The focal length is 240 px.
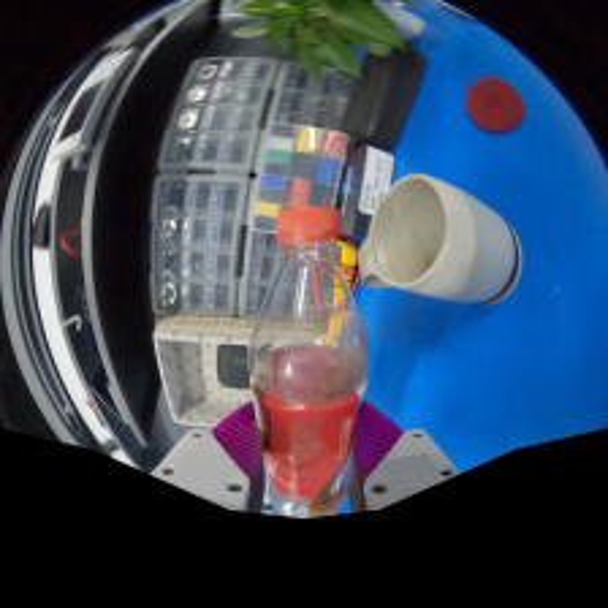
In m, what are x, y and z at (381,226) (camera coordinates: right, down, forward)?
(0.056, -0.056, 0.162)

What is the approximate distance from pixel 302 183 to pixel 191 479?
1.266ft

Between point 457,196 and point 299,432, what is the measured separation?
148 millimetres

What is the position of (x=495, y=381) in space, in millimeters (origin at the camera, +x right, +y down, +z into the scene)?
(159, 66, 140)

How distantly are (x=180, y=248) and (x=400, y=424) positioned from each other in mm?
463

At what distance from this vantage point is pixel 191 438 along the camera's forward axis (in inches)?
3.30

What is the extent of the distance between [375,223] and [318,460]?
15.6cm

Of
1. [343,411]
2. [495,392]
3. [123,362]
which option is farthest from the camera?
[123,362]

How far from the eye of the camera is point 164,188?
334mm

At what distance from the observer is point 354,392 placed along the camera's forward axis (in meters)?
0.095

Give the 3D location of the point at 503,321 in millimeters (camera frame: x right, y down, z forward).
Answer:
(161, 15, 141)

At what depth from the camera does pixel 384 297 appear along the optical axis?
33.6 centimetres

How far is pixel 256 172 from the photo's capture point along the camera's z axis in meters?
0.372

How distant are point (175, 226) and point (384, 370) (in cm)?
42.8

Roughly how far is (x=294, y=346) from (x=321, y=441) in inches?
1.94

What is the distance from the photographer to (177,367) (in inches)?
17.95

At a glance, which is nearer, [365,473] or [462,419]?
[365,473]

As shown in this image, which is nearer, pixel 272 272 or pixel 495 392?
pixel 495 392

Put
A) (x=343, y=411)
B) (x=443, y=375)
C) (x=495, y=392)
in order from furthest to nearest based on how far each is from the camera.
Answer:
(x=443, y=375), (x=495, y=392), (x=343, y=411)

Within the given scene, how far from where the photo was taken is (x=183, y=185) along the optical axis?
0.344 metres

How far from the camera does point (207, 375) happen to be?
49.6cm

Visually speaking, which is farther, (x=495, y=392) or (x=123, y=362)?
(x=123, y=362)

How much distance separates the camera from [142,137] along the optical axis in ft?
0.928
